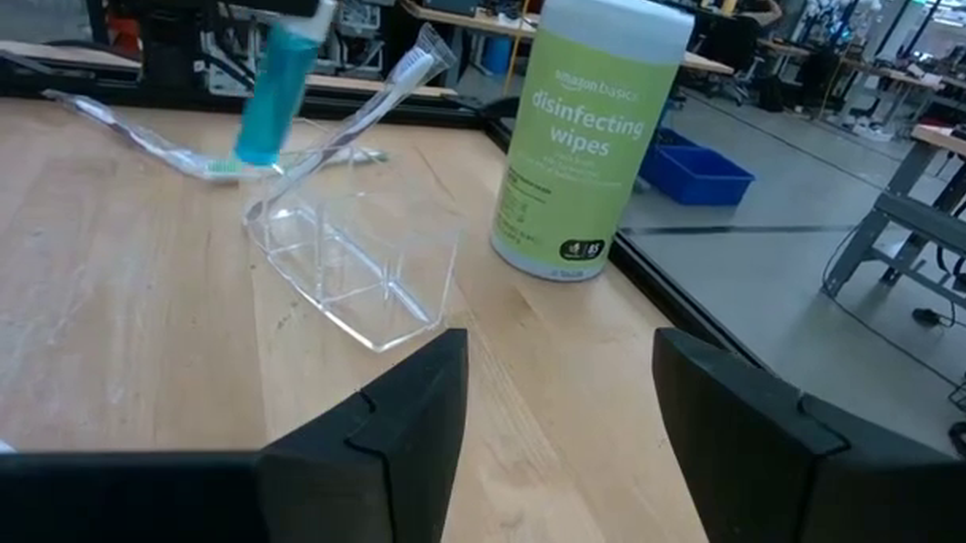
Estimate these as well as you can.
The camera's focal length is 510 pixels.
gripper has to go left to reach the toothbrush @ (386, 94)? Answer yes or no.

Yes.

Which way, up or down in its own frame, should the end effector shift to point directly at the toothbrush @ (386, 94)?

You'd move up.

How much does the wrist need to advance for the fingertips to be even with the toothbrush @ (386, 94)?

The toothbrush @ (386, 94): 26.9 cm.

